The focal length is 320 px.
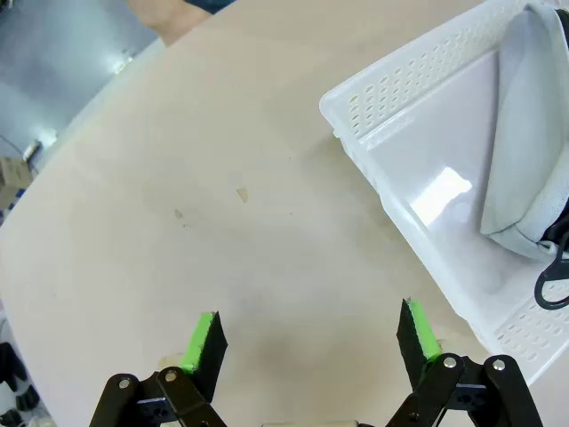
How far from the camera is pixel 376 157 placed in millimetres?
245

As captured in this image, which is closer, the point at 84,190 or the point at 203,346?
the point at 203,346

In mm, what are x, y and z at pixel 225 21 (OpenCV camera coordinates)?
(-63, -208, 294)

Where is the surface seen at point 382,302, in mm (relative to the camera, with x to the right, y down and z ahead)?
(74, 63, 231)

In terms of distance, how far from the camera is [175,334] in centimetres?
25.7

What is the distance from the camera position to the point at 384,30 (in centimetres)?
25.8

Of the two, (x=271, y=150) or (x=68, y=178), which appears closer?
(x=271, y=150)

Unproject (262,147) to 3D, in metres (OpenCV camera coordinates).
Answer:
(-0.018, -0.059, 0.264)

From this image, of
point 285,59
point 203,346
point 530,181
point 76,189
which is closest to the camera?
point 203,346

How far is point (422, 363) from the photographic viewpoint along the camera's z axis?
95mm

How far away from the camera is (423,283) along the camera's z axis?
0.227 m

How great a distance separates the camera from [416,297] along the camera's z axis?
8.91 inches

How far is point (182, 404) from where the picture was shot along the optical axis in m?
0.078

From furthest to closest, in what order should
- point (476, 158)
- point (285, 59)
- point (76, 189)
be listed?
point (76, 189)
point (285, 59)
point (476, 158)

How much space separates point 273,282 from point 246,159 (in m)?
0.103

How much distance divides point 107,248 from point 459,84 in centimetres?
36.3

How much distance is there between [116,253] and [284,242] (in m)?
0.164

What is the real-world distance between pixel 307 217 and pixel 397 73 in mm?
127

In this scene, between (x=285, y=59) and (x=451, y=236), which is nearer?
(x=451, y=236)

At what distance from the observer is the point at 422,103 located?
0.803 feet

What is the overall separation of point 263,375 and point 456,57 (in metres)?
0.304

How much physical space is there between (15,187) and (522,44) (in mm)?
1501

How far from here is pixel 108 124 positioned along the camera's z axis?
0.303 m
